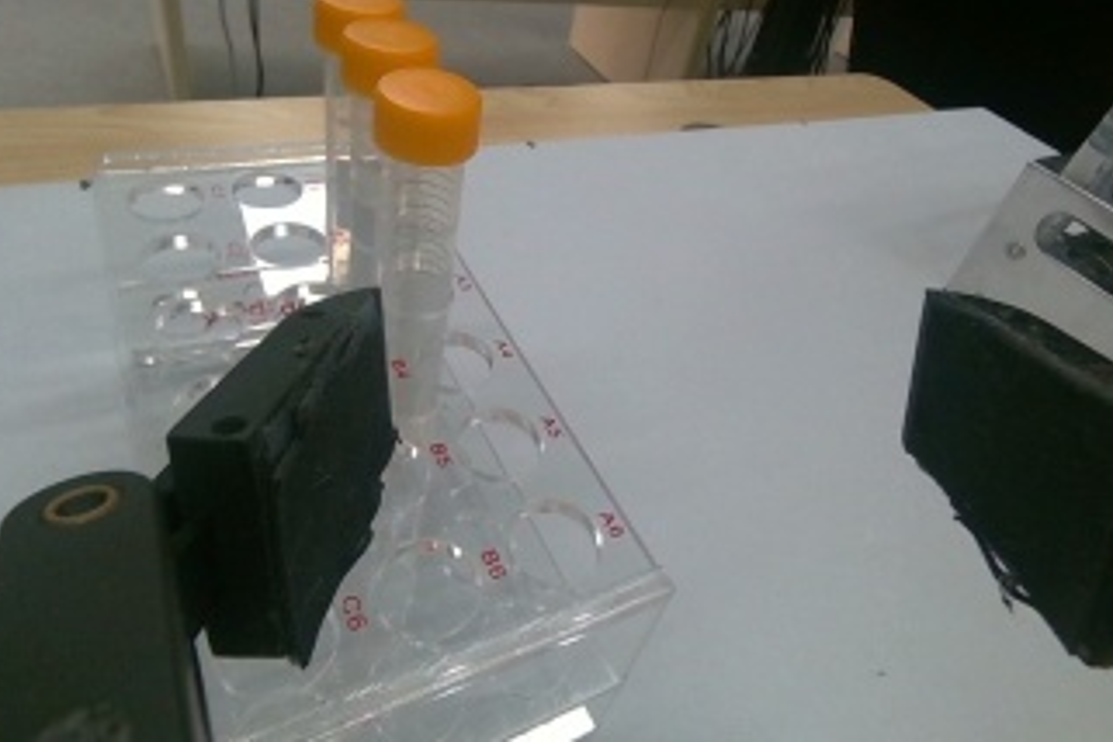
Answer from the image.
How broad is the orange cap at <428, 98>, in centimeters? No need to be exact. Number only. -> 2
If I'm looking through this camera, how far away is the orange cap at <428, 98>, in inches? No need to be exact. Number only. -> 6
